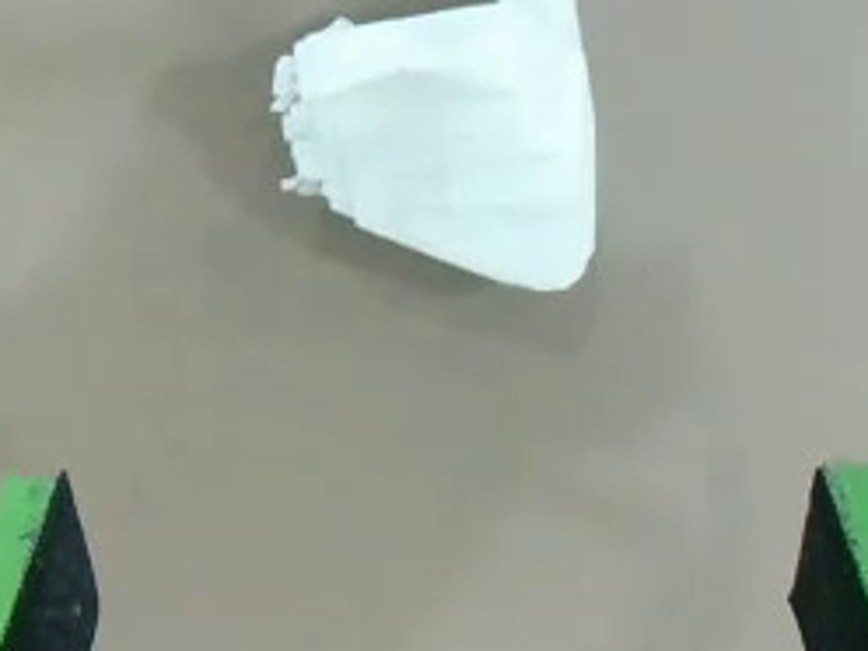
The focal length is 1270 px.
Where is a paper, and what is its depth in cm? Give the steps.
Location: (439, 127)
Edge pixels: (274, 101), (589, 101)
Size in pixels = 589 - 274 = 315 px
True size ≈ 5.8 cm
Distance = focal length · true size / size in pixels = 1270 · 5.8 / 315 = 23.4 cm
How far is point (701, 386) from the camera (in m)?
0.268
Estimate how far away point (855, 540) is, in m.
0.115
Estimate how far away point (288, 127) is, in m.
0.231
